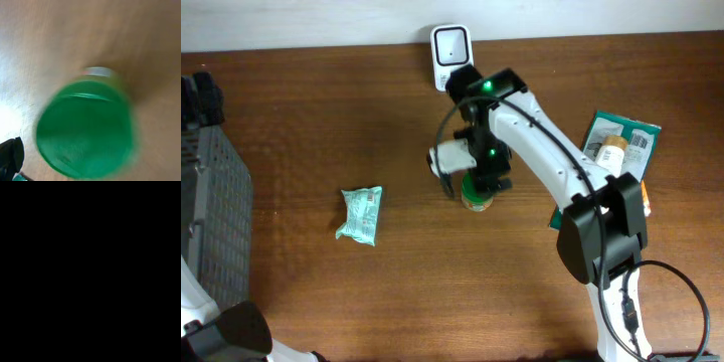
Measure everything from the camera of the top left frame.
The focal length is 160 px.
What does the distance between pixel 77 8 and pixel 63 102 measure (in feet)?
0.345

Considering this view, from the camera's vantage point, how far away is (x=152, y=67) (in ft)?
0.549

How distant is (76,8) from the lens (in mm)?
157

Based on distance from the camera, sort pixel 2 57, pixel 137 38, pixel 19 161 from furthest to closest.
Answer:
pixel 2 57
pixel 137 38
pixel 19 161

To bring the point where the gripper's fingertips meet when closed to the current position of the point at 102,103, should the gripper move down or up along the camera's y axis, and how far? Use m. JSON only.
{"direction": "up", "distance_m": 0.027}

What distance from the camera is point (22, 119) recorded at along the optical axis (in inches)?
8.06

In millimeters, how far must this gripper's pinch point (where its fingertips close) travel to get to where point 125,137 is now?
18

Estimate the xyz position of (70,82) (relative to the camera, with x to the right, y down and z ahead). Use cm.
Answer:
(-2.2, -0.9, 18.2)

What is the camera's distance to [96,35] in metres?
0.163

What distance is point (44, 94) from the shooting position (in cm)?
19.1

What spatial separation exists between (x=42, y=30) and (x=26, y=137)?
0.440 feet

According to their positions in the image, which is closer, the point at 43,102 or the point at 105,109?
the point at 105,109

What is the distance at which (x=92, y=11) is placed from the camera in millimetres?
157

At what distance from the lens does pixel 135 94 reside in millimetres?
179

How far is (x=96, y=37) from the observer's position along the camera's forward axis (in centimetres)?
16.4

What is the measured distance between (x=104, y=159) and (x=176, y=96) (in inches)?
4.59

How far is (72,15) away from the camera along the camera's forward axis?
160 mm

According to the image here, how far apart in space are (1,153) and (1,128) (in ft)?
0.504

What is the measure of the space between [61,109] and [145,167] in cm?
16.9

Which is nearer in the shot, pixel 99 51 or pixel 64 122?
pixel 64 122

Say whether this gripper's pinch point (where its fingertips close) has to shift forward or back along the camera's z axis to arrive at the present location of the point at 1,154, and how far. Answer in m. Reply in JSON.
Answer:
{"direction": "back", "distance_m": 0.017}

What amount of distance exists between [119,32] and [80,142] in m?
0.112

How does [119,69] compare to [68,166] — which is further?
[119,69]

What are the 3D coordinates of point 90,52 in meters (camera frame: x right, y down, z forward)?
(0.000, -0.039, 0.170)

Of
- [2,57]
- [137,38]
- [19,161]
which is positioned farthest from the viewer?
[2,57]

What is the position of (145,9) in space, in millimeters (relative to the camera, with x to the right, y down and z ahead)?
(52, -77, 151)

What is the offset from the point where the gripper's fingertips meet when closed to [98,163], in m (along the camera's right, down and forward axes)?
(0.000, 0.014, 0.012)
